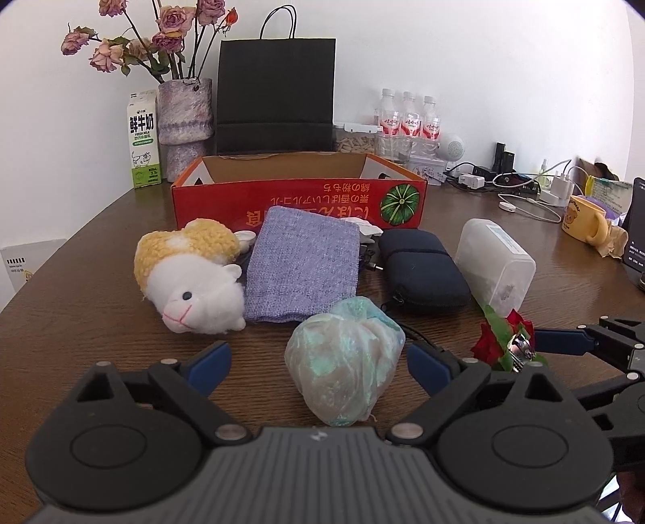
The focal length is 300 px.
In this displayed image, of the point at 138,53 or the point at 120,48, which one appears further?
the point at 138,53

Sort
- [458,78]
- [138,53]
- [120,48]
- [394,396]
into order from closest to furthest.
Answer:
1. [394,396]
2. [120,48]
3. [138,53]
4. [458,78]

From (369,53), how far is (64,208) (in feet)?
3.257

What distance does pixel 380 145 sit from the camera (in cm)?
63.5

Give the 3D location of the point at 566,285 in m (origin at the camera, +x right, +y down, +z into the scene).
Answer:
(0.324, 0.020, 0.297)

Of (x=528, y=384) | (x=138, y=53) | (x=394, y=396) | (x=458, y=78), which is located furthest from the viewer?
(x=458, y=78)

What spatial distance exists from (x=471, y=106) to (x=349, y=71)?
0.383 meters

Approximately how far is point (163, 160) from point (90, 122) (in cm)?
29.9

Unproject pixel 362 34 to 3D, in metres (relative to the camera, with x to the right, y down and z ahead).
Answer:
(0.109, -0.604, 0.593)

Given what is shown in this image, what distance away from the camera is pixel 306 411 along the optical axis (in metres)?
0.164

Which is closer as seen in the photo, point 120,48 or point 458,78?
point 120,48

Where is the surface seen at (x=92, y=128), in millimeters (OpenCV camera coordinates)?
(-629, -391, 586)

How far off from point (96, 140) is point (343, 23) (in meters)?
0.729

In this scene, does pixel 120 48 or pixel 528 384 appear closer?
pixel 528 384

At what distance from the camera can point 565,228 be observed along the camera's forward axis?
0.481 meters

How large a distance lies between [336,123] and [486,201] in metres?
0.382

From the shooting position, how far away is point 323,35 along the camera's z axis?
586mm

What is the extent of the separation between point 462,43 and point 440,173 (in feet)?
1.457

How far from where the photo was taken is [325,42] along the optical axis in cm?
50.6

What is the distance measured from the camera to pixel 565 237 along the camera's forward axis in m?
0.457

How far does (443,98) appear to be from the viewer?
2.307 feet

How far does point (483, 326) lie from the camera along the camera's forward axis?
0.572 feet

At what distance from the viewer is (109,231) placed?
0.380m
